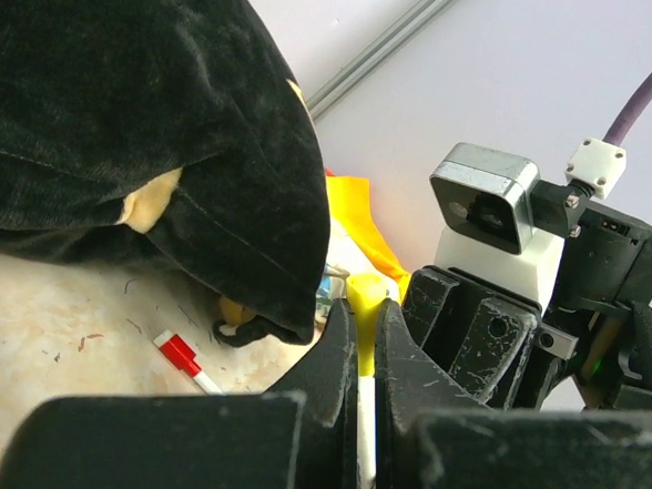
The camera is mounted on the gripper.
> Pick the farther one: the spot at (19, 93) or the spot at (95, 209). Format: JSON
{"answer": "spot at (95, 209)"}
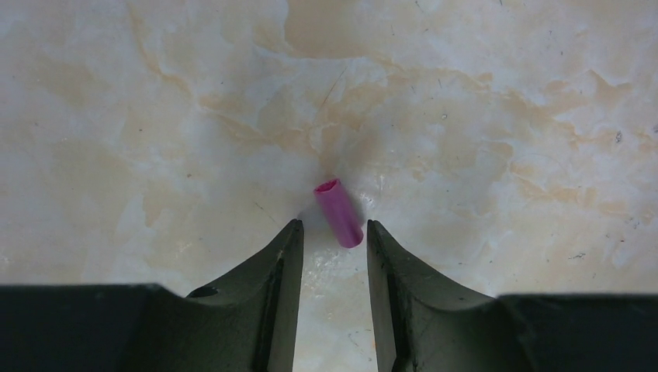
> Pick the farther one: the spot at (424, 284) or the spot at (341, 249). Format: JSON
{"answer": "spot at (341, 249)"}
